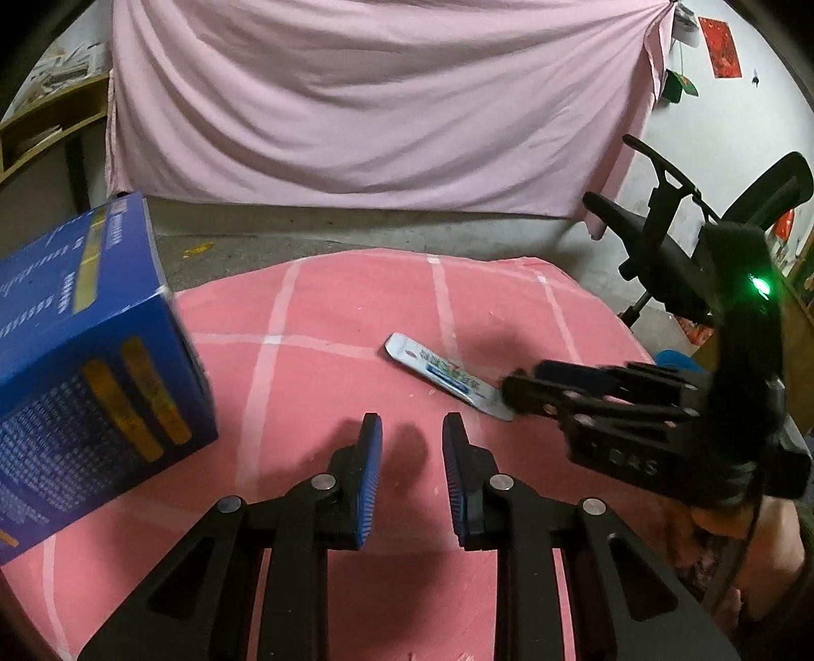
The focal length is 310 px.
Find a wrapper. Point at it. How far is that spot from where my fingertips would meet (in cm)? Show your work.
Where the fingertips would meet: pixel (407, 424), depth ≈ 13.1 cm
Wrapper: pixel (438, 373), depth ≈ 16.7 cm
Ahead = object depth − fingertip depth = 16.7 − 13.1 = 3.6 cm
Right of the fingertips ≈ 1.6 cm
Down from the fingertips ≈ -1.8 cm
Straight-line distance = √(ahead² + right² + down²) = √(3.6² + 1.6² + (-1.8)²) = 4.3 cm
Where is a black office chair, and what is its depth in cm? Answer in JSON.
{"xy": [657, 226], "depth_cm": 48.7}
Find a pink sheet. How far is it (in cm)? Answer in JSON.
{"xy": [366, 101], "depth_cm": 65.5}
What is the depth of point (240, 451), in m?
0.110
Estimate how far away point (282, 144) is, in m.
0.688
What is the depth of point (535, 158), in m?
0.835
